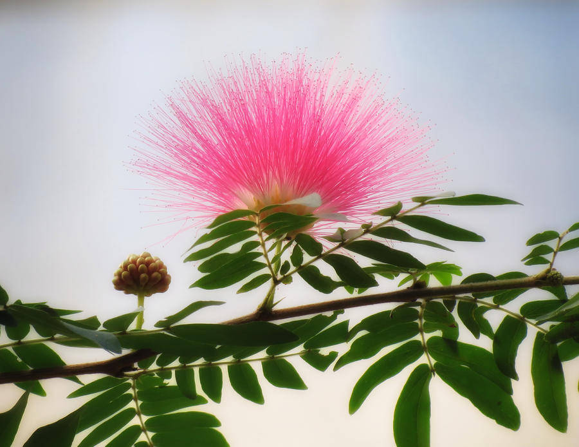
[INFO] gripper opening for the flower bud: 1.3 cm.
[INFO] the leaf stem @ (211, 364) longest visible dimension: 3.9 cm.
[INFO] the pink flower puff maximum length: 6.8 cm.
